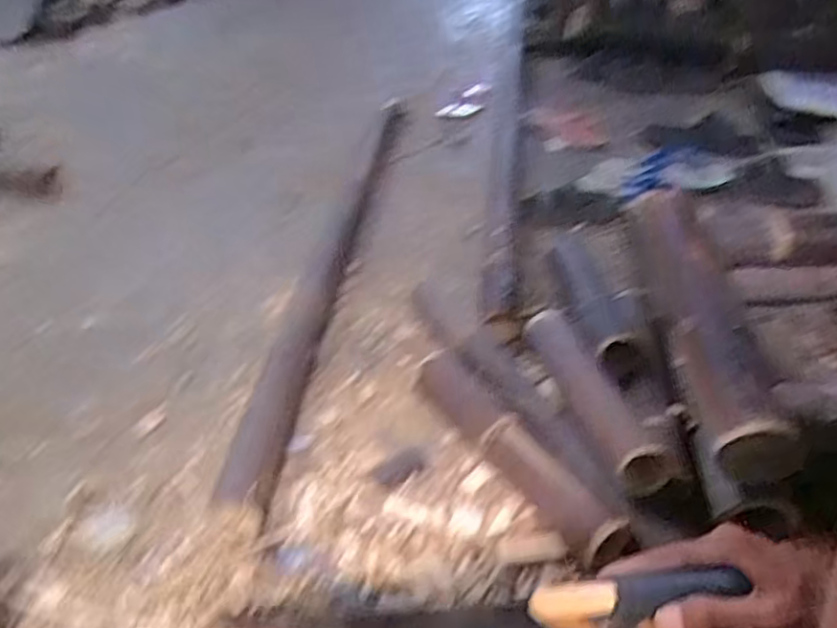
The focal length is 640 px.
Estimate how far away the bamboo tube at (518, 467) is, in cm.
76.4
